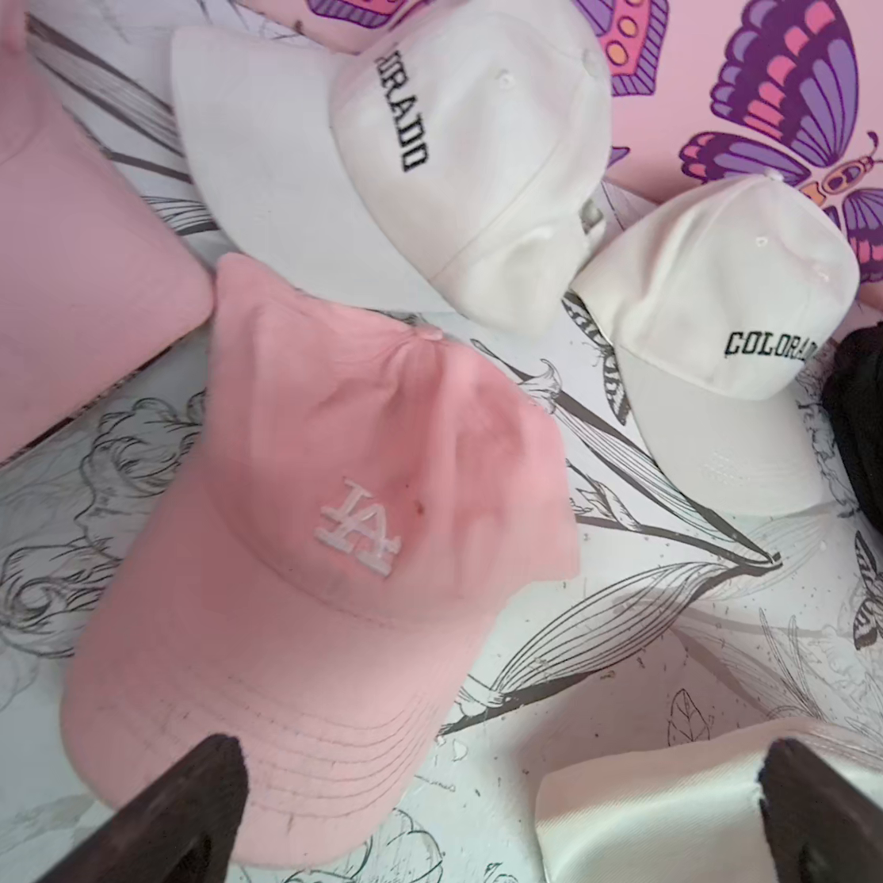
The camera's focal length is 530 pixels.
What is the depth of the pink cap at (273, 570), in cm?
19.8
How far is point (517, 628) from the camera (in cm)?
26.5
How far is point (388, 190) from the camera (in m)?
0.276
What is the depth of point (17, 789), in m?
0.170
